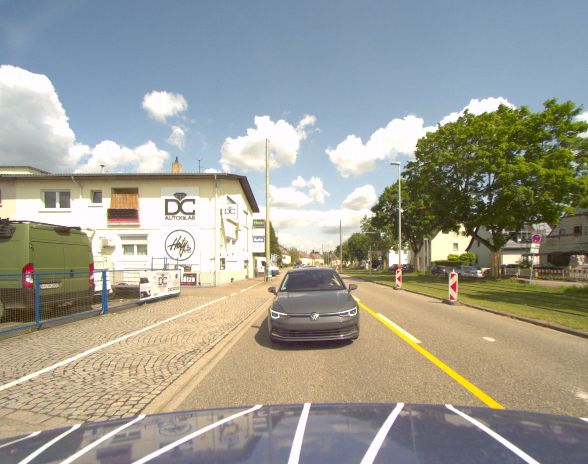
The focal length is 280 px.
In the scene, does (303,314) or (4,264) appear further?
(4,264)

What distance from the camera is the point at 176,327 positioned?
23.1ft

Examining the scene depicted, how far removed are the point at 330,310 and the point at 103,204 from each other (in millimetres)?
19318

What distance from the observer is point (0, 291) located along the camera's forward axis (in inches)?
216

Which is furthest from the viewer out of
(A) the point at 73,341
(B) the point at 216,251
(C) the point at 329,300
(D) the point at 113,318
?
(B) the point at 216,251

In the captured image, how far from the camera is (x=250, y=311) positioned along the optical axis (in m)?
9.77

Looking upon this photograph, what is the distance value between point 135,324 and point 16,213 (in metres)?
18.4

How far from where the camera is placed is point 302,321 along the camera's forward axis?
461 cm

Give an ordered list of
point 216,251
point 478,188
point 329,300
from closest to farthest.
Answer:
point 329,300
point 216,251
point 478,188

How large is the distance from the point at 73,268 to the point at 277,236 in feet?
221

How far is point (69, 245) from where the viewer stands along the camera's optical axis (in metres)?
8.24

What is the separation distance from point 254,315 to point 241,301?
3.32 metres

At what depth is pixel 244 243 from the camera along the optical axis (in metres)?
25.2

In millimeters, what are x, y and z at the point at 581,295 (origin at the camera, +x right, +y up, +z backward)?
(14241, -3104, -12612)

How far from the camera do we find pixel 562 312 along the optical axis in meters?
8.73

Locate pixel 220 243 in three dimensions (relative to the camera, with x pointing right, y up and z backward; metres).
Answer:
(-4.75, -0.83, -18.31)

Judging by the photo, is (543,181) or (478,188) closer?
(543,181)

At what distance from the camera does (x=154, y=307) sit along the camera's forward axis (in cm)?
1010

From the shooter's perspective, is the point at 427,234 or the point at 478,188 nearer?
the point at 478,188

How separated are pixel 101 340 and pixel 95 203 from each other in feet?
54.8

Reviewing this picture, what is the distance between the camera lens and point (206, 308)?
10.0m

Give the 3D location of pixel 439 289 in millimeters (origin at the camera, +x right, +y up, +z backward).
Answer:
(9467, -3713, -17011)

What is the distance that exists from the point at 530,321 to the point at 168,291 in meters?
12.6
